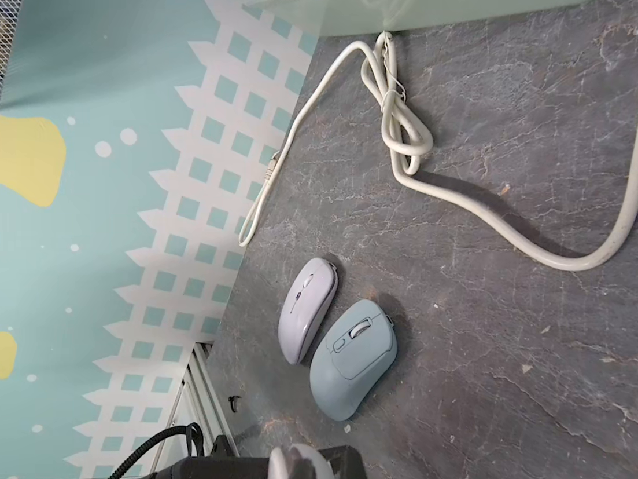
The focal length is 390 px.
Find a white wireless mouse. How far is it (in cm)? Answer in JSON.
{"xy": [313, 288], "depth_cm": 39.7}
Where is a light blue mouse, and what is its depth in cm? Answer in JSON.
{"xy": [356, 353], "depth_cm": 31.4}
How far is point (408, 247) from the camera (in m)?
0.33
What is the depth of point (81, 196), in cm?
54.7
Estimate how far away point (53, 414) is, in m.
0.62
